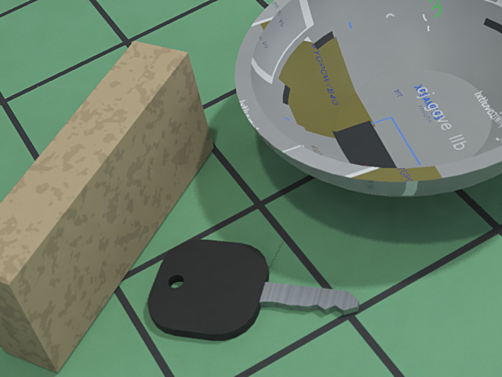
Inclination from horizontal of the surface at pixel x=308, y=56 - 48 degrees
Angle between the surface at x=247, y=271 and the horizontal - 0 degrees
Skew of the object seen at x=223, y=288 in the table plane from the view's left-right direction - 15 degrees
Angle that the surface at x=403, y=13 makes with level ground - 48 degrees
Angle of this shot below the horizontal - 46 degrees
